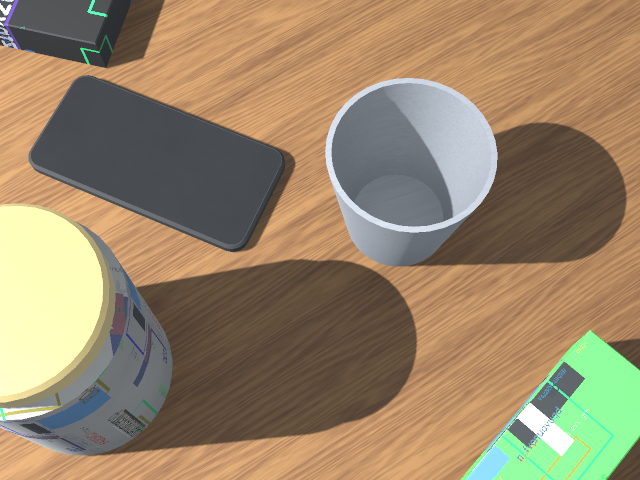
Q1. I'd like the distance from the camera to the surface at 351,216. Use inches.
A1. Roughly 16.9 inches from the viewpoint.

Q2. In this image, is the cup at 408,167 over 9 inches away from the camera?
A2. Yes.

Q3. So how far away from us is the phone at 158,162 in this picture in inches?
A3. About 20.0 inches.

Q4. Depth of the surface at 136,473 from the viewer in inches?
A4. About 17.8 inches from the camera.

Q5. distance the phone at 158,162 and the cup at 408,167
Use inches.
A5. ~5.8 inches

